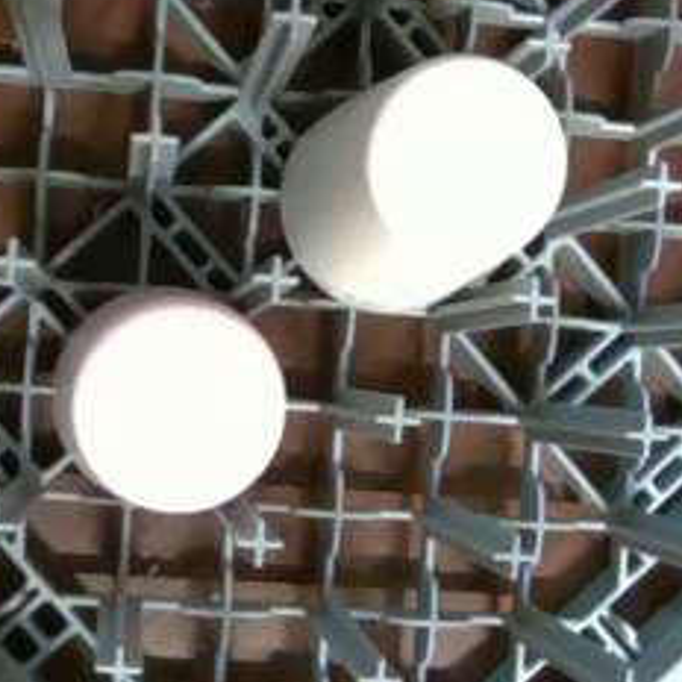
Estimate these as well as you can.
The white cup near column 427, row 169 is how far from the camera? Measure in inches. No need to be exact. That's 10in.
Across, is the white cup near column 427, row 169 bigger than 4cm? yes
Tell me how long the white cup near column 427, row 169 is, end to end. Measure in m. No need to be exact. I'd put the white cup near column 427, row 169 at 0.09m.
